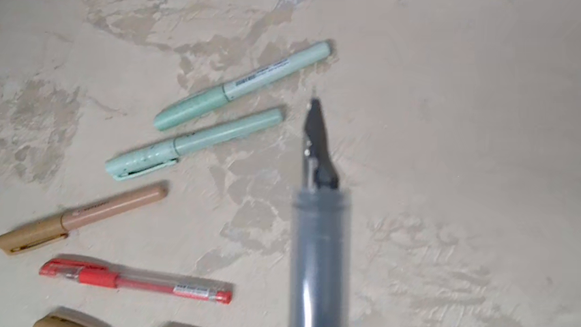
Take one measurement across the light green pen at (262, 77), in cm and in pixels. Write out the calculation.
Physical span ≈ 13.8 cm
Opposite edges: (154, 123), (330, 49)
Span in the image = √((330 - 154)² + (123 - 49)²) = 191 px
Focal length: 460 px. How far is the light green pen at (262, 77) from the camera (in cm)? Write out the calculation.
Distance from the camera = focal length · physical span / span in the image = 460 · 13.8 / 191 = 33.2 cm
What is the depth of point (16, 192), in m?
0.37
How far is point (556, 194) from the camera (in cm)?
26.3
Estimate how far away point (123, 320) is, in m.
0.31
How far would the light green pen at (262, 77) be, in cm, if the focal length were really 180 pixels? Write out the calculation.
Distance from the camera = focal length · physical span / span in the image = 180 · 13.8 / 191 = 13.0 cm
